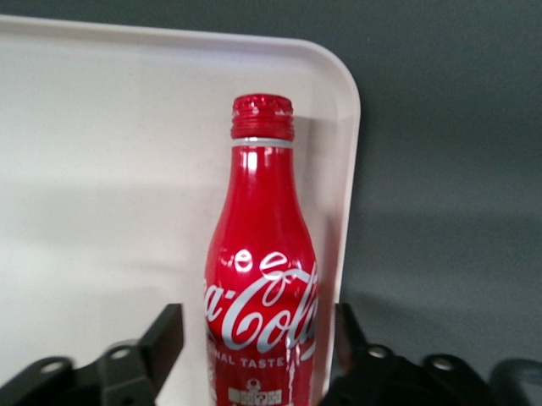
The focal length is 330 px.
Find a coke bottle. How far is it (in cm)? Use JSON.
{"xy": [263, 255], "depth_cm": 12.6}
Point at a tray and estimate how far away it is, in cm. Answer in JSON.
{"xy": [102, 169], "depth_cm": 18.1}
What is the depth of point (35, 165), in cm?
18.2
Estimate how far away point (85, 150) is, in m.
0.180
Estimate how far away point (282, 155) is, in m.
0.135
